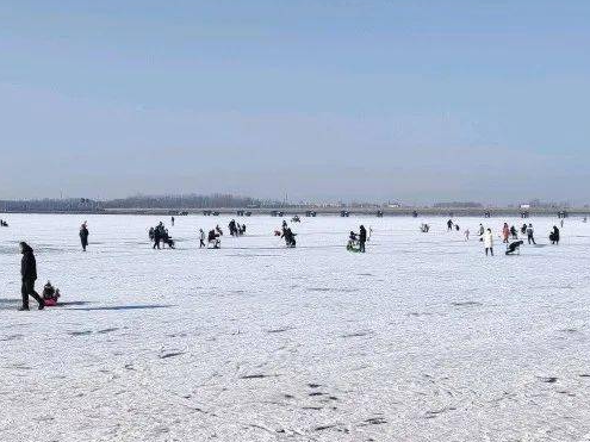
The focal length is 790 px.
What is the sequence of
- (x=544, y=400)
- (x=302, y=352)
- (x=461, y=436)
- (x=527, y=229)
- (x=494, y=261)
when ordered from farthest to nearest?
(x=527, y=229) > (x=494, y=261) > (x=302, y=352) > (x=544, y=400) > (x=461, y=436)

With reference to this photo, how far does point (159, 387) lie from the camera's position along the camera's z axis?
335 inches

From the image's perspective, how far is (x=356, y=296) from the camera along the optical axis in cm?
1766

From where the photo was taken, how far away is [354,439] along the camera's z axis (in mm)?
6589

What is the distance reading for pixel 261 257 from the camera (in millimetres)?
31338

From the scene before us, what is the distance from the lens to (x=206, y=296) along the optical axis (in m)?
17.7

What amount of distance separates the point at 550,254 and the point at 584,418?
28860mm

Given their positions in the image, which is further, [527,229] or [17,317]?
[527,229]

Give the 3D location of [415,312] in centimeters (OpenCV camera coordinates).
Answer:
(226, 174, 1477)

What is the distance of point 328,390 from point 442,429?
1784 millimetres

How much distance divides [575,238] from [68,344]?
4648 centimetres

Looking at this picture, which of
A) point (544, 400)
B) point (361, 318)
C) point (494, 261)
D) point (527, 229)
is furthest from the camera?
point (527, 229)

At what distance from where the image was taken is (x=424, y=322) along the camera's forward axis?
44.3ft

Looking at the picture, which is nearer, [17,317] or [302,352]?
[302,352]

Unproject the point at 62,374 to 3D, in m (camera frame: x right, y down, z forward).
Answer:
(-2.75, 1.82, 9.17)

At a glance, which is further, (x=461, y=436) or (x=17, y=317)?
(x=17, y=317)

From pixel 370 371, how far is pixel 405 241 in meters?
38.2

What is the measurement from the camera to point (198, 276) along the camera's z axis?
22684 millimetres

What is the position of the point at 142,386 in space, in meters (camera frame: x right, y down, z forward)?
(-1.69, 1.84, 8.57)

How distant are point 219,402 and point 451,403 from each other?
2.33 m

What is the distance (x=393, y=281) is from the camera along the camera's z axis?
21.3m

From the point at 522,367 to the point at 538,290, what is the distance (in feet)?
32.4

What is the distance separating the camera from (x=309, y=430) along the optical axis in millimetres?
6823
